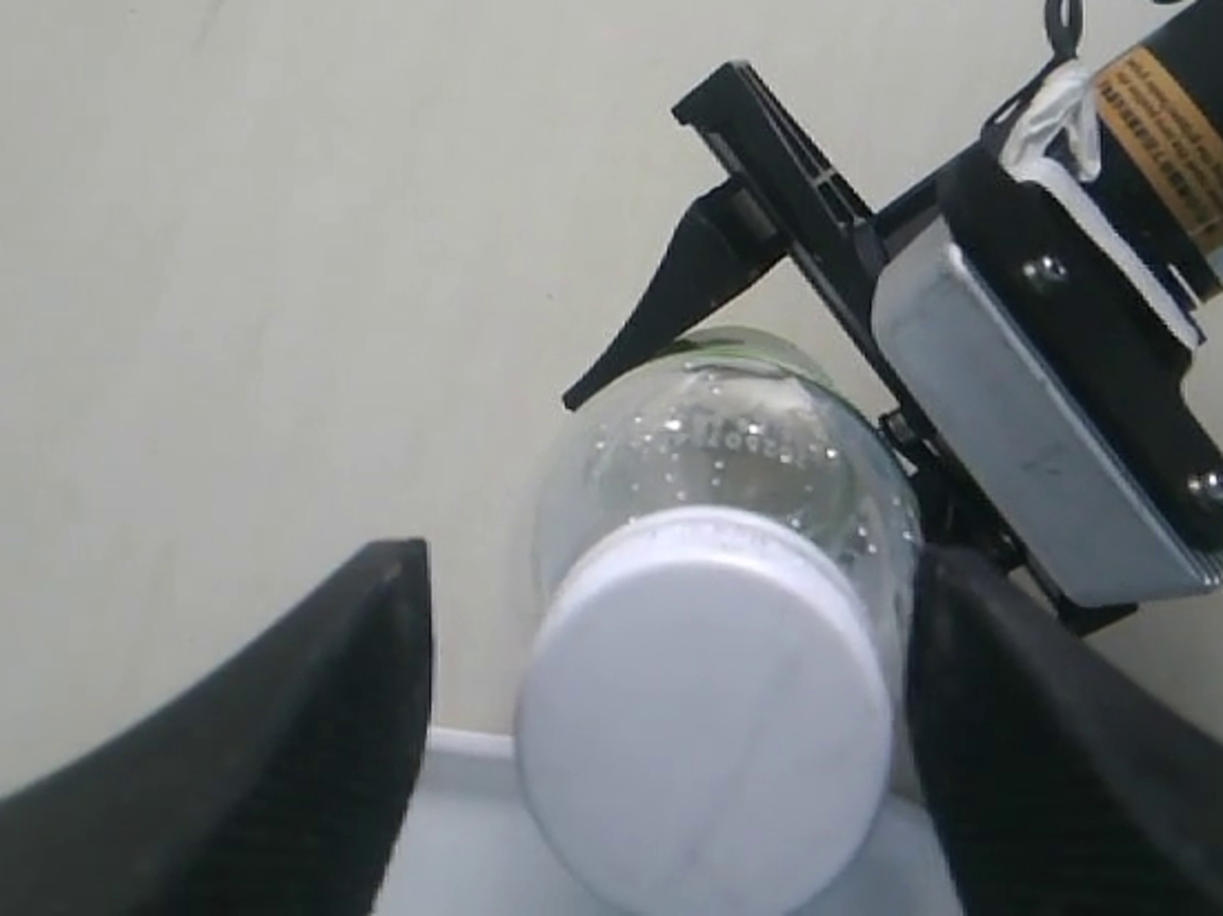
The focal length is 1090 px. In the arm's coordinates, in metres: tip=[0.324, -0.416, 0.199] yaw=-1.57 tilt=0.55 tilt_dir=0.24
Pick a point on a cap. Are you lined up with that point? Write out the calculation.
Cap: at (701, 719)
Where the gripper would land: (684, 625)
Gap right in the image ≈ 0.002 m
Gap up in the image ≈ -0.009 m
Image right, in the arm's axes = (cos(yaw), sin(yaw)) = (cos(-1.57), sin(-1.57)) = (0.001, -1.000)
Image up, in the arm's axes = (-sin(yaw), cos(yaw)) = (1.000, 0.001)
Move = gap right × image right + gap up × image up = 0.002 × (0.001, -1.000) + (-0.009) × (1.000, 0.001) = (-0.009, -0.002) m
New position = tip + move = (0.324, -0.416) + (-0.009, -0.002) = (0.315, -0.418) m
Length of the move = √((-0.009)² + (-0.002)²) = 0.009 m
Lined up (within 0.02 m)? 0.009 < 0.02, so yes
